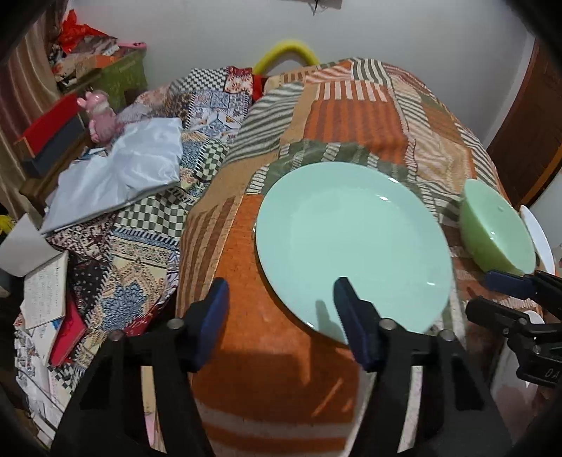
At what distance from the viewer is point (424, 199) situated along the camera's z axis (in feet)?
0.716

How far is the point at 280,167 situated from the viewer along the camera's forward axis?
9.32 inches

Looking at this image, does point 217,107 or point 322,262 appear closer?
point 322,262

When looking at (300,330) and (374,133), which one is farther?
(374,133)

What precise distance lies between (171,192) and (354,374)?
0.420 metres

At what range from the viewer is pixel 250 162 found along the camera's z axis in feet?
0.926

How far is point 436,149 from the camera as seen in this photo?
309 mm

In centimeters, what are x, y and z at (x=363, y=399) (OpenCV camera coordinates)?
(5.4, 11.4, 10.1)

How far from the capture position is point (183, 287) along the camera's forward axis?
186 millimetres

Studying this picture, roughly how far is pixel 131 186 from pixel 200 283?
1.002ft

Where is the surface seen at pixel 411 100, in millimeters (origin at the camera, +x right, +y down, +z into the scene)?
(313, -303, 383)

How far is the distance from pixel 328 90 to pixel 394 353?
0.489 m

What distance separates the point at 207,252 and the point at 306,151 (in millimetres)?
162

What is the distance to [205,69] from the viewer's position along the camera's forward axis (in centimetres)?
62.9

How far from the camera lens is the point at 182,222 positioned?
15.34 inches

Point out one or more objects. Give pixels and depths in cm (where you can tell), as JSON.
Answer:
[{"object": "blanket", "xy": [267, 352], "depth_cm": 12.1}, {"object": "patchwork quilt", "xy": [148, 246], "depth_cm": 34.1}, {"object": "pale green plate", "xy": [351, 243], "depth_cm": 17.8}, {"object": "white dish", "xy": [537, 236]}, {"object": "grey plastic bag", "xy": [123, 176], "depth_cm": 34.4}, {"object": "pink toy", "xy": [100, 116]}]

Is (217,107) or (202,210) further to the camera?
(217,107)

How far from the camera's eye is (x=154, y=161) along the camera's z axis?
0.380m
